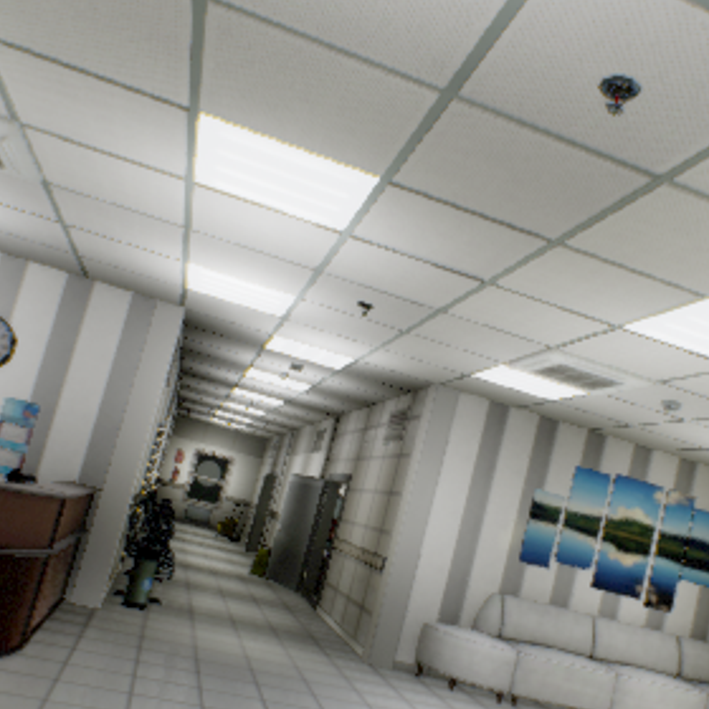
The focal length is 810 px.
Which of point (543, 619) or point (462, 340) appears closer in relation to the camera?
point (462, 340)

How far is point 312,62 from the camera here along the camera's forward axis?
3.40 m

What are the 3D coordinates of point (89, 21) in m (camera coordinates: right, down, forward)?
(-1.09, -1.36, 3.60)

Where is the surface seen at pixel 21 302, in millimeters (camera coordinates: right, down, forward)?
(-3402, -476, 8647)

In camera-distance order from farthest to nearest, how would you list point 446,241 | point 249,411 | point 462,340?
point 249,411, point 462,340, point 446,241

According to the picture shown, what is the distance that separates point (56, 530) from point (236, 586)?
23.7 feet

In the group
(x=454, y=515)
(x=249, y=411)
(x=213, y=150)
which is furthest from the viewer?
(x=249, y=411)

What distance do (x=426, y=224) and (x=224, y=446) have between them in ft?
74.3

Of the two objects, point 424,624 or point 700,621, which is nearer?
point 424,624

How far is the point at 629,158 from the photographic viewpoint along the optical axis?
3.42m

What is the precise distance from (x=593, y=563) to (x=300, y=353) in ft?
14.4

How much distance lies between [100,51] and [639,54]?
92.8 inches

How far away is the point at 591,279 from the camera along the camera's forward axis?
4879 mm

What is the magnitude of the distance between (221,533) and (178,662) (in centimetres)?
1678

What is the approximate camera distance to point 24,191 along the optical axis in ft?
20.6

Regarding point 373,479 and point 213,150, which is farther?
point 373,479

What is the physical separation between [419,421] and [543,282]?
4853 mm

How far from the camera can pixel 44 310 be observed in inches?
342

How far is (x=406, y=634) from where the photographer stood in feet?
29.5

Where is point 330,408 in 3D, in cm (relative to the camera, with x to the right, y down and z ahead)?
(-39, 104, 1440)

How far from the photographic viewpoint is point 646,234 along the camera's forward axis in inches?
160

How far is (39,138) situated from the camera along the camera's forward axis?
16.7 feet

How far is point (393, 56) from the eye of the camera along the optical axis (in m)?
3.20
